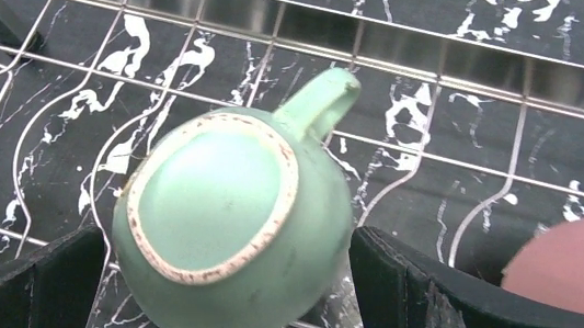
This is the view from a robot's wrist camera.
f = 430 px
Operator: Working left-to-right across the frame, which of the teal-green cup at column 228, row 230 and the salmon cup at column 562, row 264 gets handled last, the teal-green cup at column 228, row 230 or the salmon cup at column 562, row 264? Format: JSON
Robot: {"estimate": "the salmon cup"}
Operator: Answer true or false: in the wrist camera view, the gripper is to the left of the salmon cup at column 562, row 264. Format: JSON
Robot: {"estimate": "true"}
